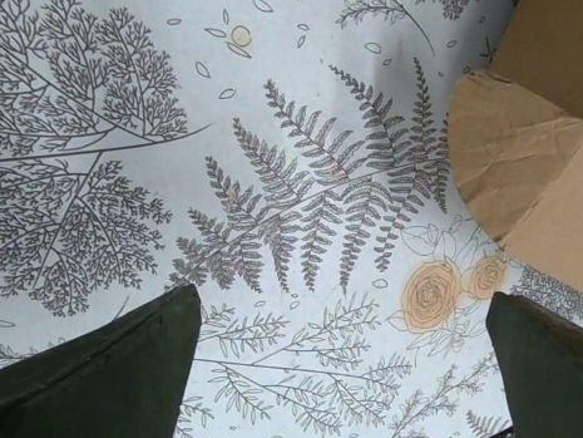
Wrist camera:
farther one between point (540,113) and point (530,424)	Point (540,113).
farther one between point (349,289) and point (288,53)	Point (349,289).
d(point (202,217), point (540,113))	13.3 cm.
point (460,113) distance from viewpoint	20.0 cm.
sensor-to-point (202,217) distance	21.4 cm.
point (529,133) depth	19.2 cm.
3D distance between point (460,113) and point (288,53)	7.0 cm.
